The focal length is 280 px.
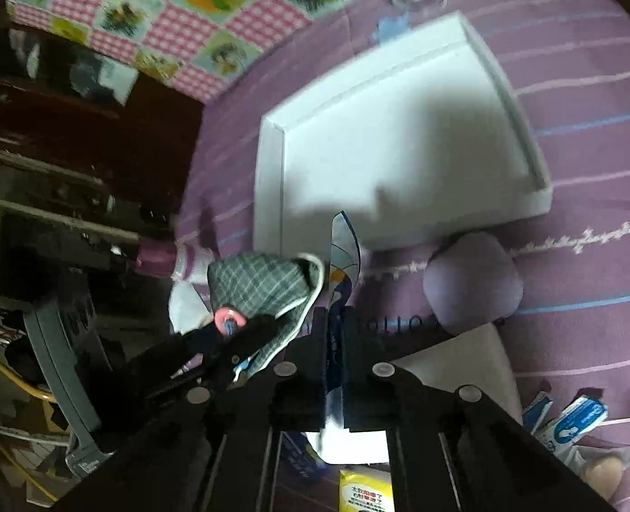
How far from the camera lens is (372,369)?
77 mm

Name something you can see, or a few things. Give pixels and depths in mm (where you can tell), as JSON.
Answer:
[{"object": "blue tissue pack", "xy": [341, 255], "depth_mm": 135}, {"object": "white tray", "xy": [397, 150], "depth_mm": 228}, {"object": "yellow tissue pack", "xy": [367, 504]}]

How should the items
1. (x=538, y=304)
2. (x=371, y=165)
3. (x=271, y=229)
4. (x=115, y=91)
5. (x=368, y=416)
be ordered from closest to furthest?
(x=368, y=416), (x=538, y=304), (x=371, y=165), (x=271, y=229), (x=115, y=91)

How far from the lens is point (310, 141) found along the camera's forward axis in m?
0.310

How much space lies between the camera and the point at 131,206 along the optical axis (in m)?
2.181

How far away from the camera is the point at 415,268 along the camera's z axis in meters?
0.204

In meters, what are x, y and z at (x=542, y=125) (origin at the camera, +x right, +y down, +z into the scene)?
(0.171, -0.097, 0.140)

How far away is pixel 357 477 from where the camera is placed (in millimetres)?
180

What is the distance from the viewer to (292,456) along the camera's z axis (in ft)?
0.823

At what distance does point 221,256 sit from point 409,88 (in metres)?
0.343

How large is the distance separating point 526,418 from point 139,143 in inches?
44.38

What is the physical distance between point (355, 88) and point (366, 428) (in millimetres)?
308

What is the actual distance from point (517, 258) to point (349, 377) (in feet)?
0.492

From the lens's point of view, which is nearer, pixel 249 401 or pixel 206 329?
pixel 249 401

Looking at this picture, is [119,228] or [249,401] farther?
[119,228]

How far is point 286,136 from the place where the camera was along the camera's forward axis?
0.345 metres

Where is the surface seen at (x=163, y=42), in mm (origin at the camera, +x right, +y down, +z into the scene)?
(-305, -408, 361)

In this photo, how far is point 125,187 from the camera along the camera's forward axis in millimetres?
1145
